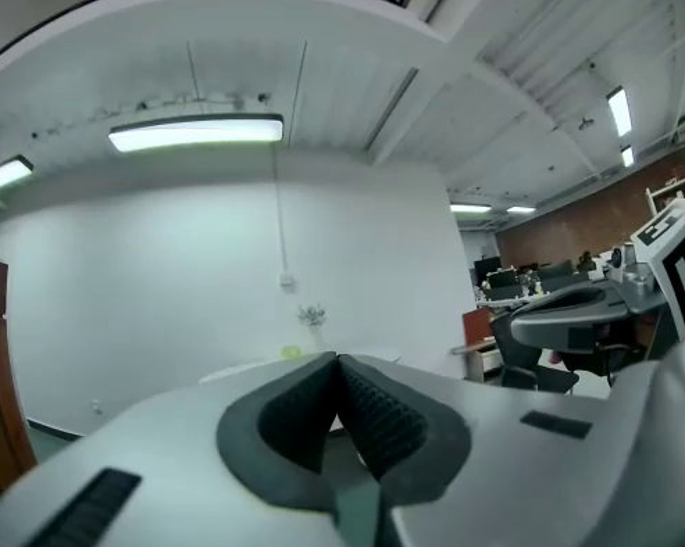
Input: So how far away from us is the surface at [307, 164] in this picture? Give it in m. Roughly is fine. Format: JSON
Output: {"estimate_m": 1.69}
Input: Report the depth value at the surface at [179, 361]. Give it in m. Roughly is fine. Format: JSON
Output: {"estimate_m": 1.20}
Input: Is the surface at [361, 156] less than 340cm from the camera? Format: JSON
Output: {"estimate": true}
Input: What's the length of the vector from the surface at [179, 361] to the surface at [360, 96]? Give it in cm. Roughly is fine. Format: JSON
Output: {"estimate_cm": 231}
